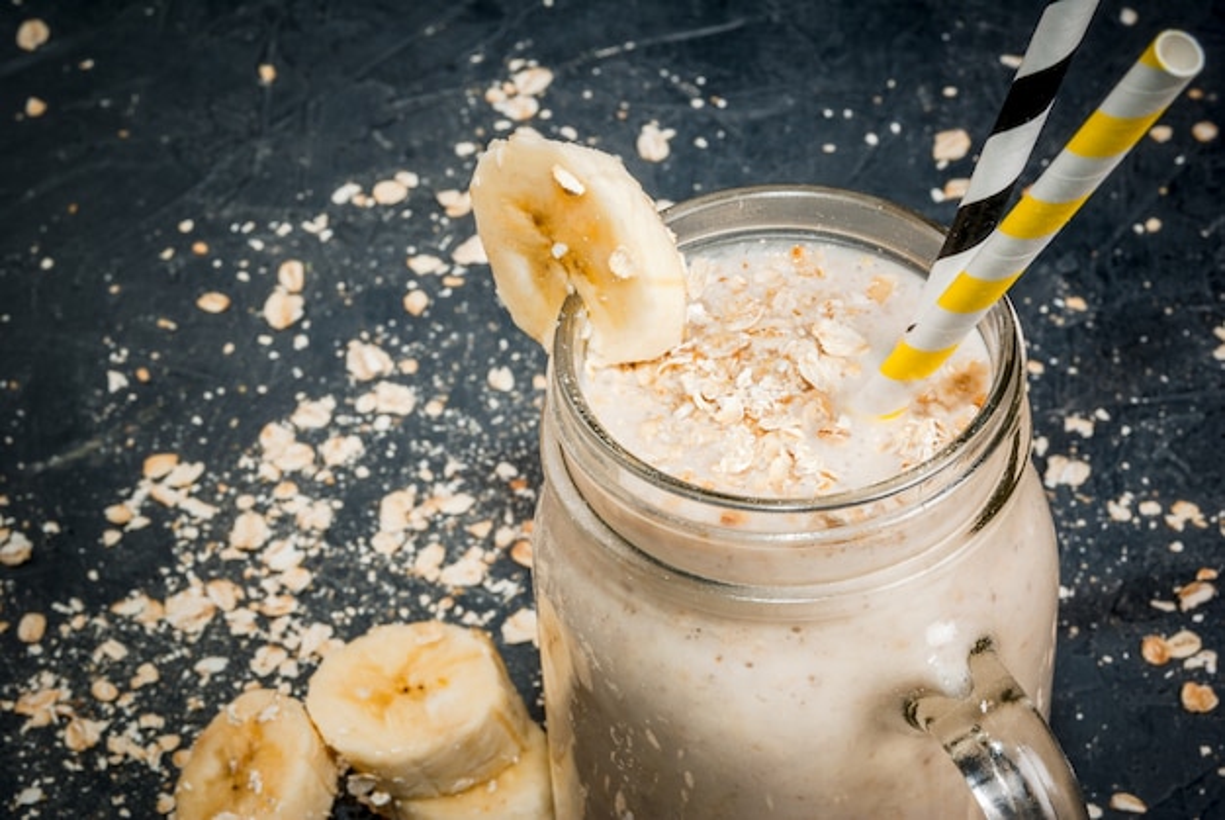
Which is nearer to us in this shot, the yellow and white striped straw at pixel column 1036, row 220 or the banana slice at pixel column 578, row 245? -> yellow and white striped straw
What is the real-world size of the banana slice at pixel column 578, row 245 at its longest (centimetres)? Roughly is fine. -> 4
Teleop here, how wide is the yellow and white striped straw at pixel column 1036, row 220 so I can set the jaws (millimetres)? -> 6
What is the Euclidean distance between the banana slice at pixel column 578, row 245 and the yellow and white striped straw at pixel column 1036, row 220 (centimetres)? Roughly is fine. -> 7
